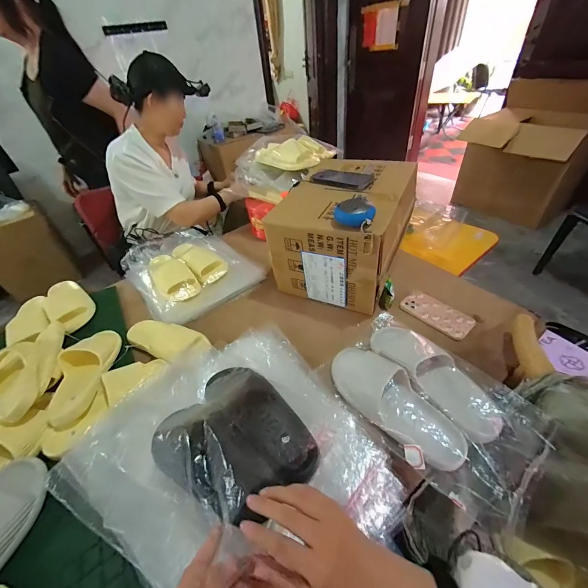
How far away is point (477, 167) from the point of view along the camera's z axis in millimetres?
1744

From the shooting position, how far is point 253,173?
91.8 centimetres

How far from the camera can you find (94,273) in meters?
2.159

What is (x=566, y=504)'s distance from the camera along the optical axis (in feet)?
1.495

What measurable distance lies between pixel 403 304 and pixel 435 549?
465 millimetres

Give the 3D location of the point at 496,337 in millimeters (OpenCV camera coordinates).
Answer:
(452, 96, 621)

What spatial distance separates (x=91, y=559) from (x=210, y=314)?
495mm

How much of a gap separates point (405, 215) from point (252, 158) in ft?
1.714

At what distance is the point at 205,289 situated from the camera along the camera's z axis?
807 mm

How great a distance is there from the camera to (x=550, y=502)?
1.568ft

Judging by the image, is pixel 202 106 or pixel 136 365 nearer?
pixel 136 365

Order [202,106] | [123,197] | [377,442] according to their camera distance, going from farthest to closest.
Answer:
[202,106]
[123,197]
[377,442]

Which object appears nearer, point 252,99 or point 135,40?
point 135,40

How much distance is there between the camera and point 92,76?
112.7cm

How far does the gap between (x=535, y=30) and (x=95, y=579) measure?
2.757 m

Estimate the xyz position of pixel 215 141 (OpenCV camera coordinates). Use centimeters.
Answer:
(-57.4, -111.5, 202.5)

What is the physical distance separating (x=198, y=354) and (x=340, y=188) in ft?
1.712

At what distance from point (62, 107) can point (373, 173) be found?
1.281m

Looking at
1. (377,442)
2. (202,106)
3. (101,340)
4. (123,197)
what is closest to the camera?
(377,442)

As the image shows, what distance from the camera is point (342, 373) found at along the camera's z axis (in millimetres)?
573

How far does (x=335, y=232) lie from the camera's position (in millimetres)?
584

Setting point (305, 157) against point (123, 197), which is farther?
point (123, 197)

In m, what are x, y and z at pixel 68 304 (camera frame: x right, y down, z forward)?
(-0.629, 0.029, 0.773)
